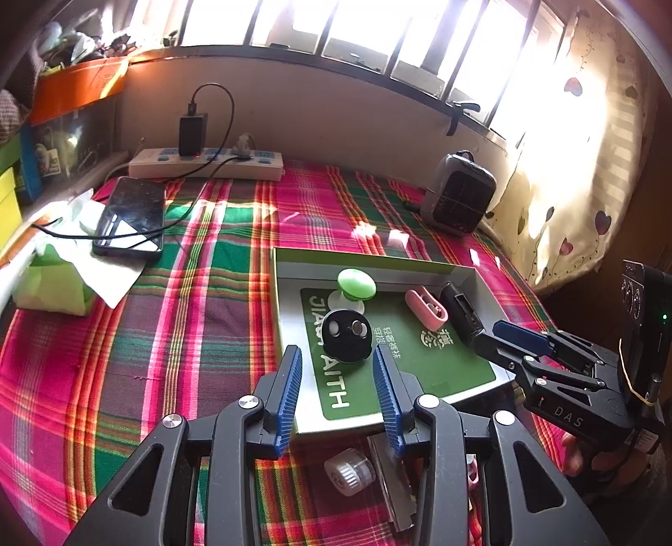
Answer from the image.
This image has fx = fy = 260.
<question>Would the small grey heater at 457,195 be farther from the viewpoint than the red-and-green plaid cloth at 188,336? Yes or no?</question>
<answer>yes</answer>
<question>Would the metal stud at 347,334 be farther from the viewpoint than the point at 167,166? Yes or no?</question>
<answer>no</answer>
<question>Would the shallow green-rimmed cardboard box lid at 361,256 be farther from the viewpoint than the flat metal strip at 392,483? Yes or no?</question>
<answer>yes</answer>
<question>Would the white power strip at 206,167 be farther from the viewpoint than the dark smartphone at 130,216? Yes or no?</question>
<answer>yes</answer>
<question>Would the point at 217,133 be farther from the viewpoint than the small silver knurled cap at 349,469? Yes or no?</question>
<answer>yes</answer>
